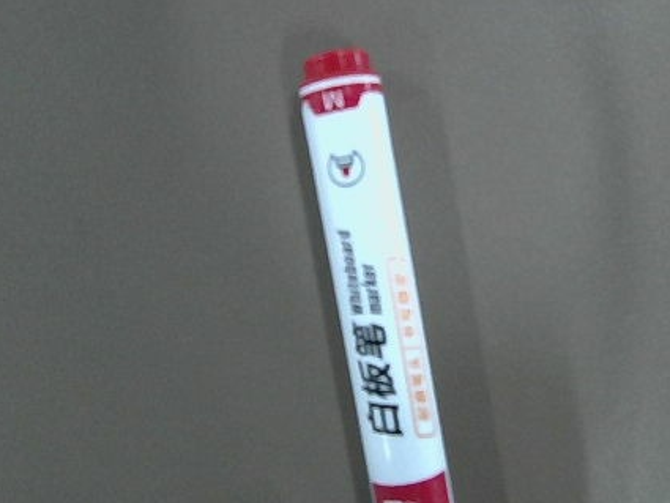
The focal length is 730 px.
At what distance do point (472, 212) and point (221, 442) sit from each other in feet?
0.23

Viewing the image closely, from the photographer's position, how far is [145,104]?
14.9 cm

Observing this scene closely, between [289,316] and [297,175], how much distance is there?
0.03m

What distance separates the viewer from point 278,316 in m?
0.15

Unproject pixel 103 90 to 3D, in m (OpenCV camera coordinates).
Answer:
(-0.046, -0.032, 0.149)

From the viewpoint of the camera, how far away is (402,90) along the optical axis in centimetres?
14.4

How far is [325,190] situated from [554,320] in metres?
0.05

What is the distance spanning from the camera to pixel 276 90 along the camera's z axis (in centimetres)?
14.6

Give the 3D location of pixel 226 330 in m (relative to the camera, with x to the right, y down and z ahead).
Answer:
(-0.022, 0.016, 0.150)

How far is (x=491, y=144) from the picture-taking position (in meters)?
0.14

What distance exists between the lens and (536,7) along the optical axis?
0.14 m

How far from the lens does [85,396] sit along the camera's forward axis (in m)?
0.15

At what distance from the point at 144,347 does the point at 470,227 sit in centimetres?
7.0

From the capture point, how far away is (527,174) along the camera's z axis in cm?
14.3

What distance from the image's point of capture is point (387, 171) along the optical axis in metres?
0.14

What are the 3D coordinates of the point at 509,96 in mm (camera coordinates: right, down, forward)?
(35, -31, 142)

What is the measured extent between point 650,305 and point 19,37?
136 millimetres
